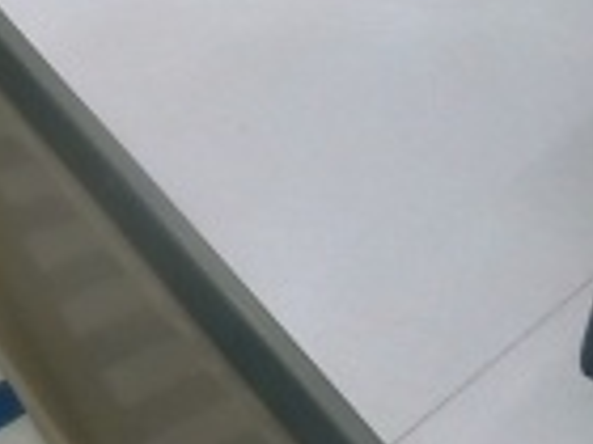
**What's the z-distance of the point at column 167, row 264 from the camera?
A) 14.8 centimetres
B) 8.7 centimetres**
A)

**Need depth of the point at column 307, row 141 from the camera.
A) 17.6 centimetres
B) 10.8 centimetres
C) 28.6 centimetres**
C)

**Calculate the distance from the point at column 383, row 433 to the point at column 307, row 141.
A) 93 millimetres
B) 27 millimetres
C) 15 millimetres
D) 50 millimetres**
A)

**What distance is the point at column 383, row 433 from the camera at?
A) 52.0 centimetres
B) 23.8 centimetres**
B)

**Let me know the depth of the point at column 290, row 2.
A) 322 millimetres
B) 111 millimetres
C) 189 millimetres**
A)

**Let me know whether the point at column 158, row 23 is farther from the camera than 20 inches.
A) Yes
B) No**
B)

